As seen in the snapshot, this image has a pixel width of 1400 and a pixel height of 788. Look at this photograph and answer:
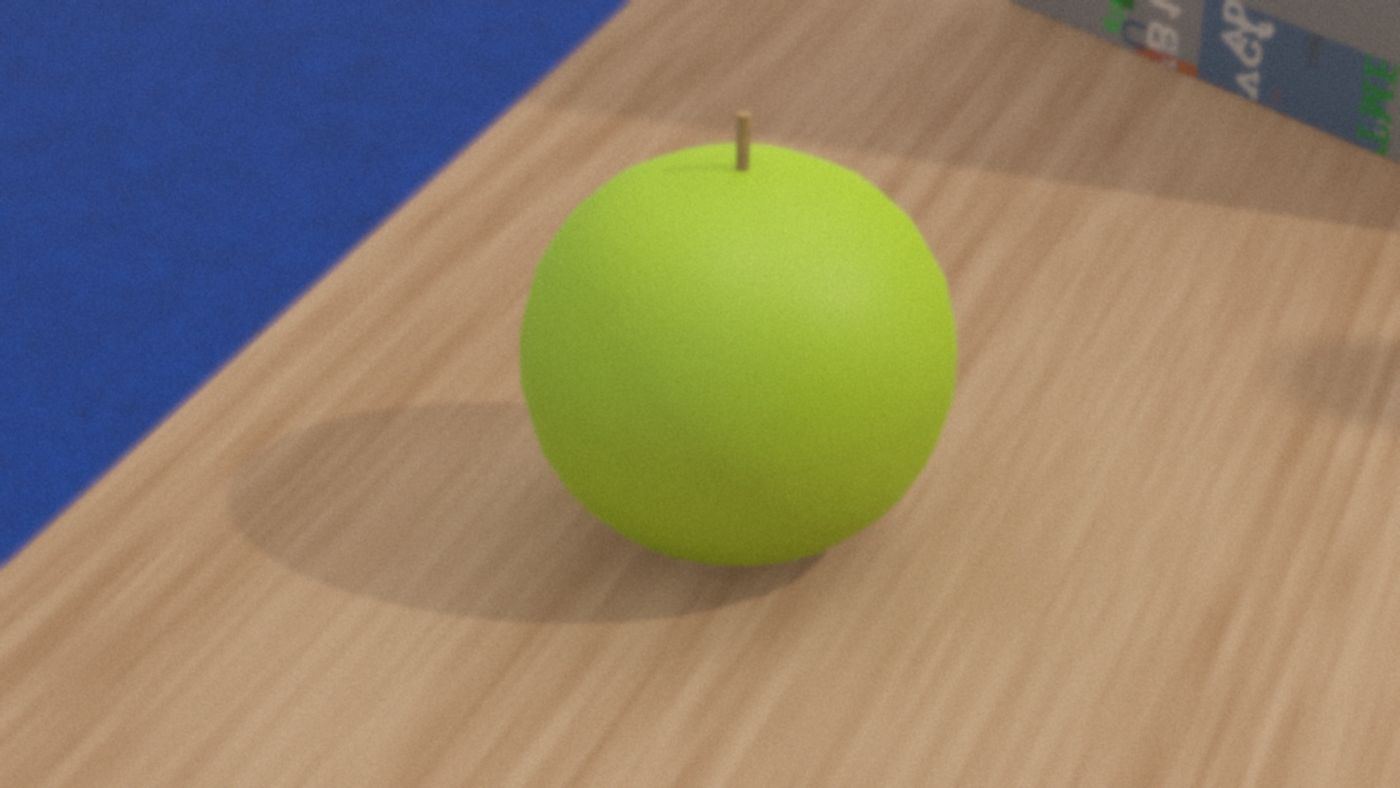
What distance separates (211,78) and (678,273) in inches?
107.98

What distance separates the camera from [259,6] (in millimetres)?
3379

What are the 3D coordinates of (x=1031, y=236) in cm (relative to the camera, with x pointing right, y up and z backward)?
(7.2, 3.4, -67.9)

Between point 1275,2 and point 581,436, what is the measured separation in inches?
10.89

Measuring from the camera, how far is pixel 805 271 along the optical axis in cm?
51.6

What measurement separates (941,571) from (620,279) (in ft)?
0.27

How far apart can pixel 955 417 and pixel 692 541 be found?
9.2 cm

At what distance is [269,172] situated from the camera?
117.66 inches

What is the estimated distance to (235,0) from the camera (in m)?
3.39

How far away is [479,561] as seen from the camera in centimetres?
55.4

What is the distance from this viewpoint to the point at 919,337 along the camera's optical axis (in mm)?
526

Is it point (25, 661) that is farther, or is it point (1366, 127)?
point (1366, 127)

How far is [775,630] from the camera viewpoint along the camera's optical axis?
0.54m

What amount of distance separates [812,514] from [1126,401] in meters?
0.11

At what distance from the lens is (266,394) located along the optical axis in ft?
2.00

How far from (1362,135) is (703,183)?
24.8 cm

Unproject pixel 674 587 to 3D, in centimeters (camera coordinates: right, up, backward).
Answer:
(-0.4, -3.4, -54.8)

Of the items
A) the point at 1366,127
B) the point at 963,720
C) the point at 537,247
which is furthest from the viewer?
the point at 1366,127

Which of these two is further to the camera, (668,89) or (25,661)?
(668,89)

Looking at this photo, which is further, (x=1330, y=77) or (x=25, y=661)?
(x=1330, y=77)

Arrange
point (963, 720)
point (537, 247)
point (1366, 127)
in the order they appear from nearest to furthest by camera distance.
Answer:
1. point (963, 720)
2. point (537, 247)
3. point (1366, 127)

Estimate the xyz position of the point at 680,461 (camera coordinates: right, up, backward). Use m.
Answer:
(-0.003, -0.011, -0.518)

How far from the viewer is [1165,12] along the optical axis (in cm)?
76.2
